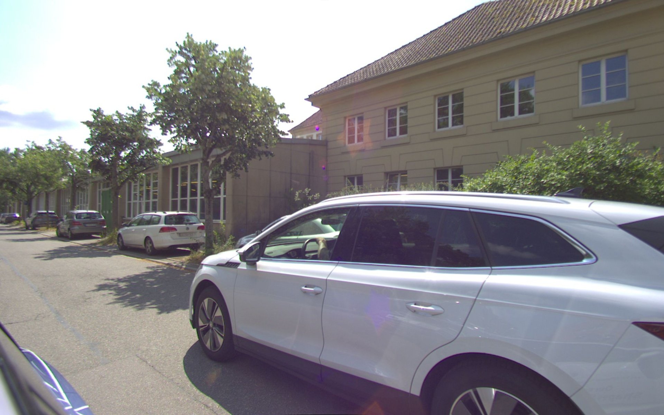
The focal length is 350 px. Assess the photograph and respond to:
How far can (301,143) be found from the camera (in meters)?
17.9

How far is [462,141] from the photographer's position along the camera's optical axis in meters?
14.3

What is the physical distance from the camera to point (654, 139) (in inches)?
406

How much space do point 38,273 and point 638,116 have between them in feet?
57.1

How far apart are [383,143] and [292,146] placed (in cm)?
456

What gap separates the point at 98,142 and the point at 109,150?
1772mm

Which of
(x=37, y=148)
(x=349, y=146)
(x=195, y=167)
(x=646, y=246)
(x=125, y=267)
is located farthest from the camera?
(x=37, y=148)

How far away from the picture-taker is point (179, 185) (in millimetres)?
19775

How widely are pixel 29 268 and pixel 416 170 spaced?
14024mm

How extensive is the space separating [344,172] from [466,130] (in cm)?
658

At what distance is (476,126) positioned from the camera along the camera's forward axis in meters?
13.9

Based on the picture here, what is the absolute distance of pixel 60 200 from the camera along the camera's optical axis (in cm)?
4127

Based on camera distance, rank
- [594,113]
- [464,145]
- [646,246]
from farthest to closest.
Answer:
[464,145]
[594,113]
[646,246]

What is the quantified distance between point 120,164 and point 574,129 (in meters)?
19.8

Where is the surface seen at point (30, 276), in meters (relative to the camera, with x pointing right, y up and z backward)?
(-6.97, -1.61, -8.12)

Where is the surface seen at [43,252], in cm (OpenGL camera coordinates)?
(-1105, -177, -1347)

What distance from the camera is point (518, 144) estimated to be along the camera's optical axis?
505 inches

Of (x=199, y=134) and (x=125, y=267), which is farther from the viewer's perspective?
(x=199, y=134)

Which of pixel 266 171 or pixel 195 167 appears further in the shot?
pixel 195 167

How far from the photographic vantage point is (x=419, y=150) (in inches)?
613

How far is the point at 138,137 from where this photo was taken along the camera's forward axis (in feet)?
50.1

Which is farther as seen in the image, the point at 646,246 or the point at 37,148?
the point at 37,148

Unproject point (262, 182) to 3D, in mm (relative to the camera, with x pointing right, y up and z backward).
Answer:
(-3032, 1114, -16190)
